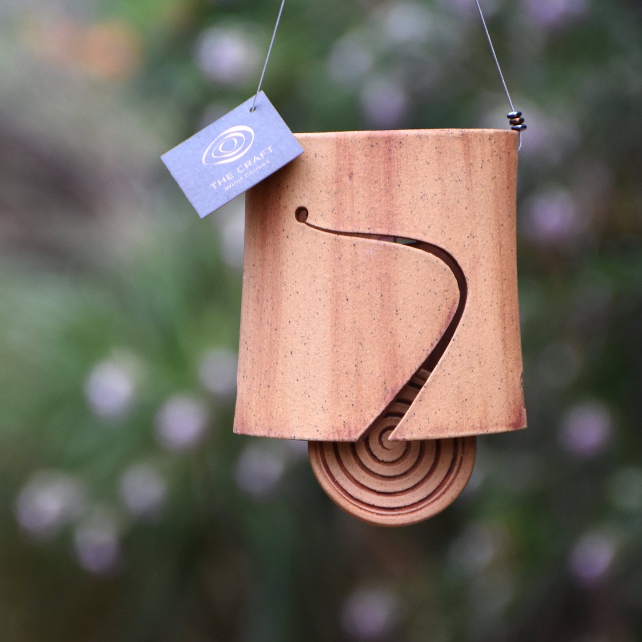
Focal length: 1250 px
Q1. In this image, is the terracotta bell narrower than 4 cm?
A1. nope

Q2. From this vantage point, how far off is the gray hang tag seen at (232, 155)?
A2. 45.8 cm

Q3. How big is the gray hang tag seen at (232, 155) along its longest side?
A3. 4.4 cm

Q4. Which would measure longer end to end, the ceramic spiral disc or the terracotta bell?
A4. the terracotta bell

Q5. How far does the camera sit from the terracotta bell?
A5. 45.2 cm

